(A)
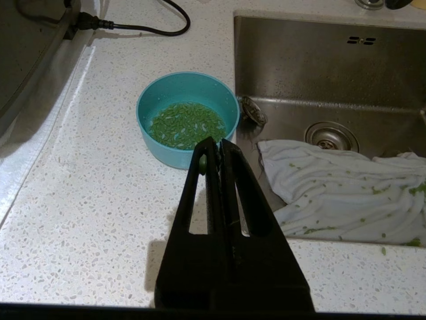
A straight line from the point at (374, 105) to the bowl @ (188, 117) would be 515 millimetres long.
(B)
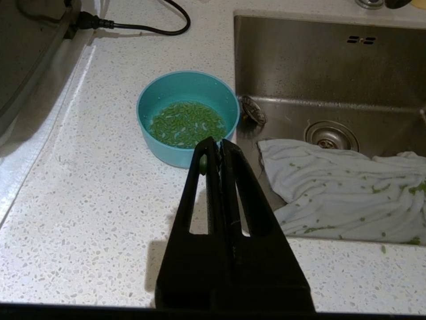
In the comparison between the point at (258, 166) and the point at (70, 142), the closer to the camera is the point at (70, 142).
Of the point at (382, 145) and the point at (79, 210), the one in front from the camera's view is the point at (79, 210).
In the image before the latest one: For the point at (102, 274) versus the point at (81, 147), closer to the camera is the point at (102, 274).
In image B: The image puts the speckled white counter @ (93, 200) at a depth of 287 millimetres.
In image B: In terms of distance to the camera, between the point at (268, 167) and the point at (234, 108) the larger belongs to the point at (268, 167).
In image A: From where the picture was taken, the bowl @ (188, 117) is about 321 millimetres away.
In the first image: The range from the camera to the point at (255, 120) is 591 millimetres.
